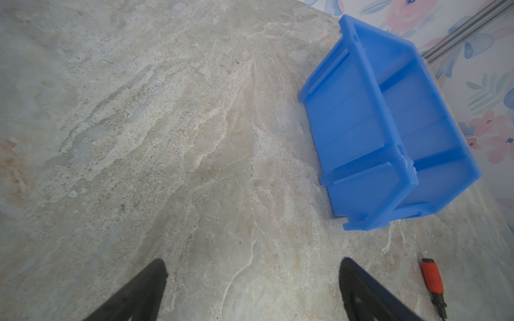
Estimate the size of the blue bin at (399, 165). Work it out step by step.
Real size ≈ 23.9 cm
Edge pixels: (332, 49), (420, 216)
Size in pixels = √((420 − 332)² + (216 − 49)²) = 189 px
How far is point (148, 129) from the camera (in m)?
0.196
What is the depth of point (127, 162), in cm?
17.9
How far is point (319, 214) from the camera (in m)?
0.243
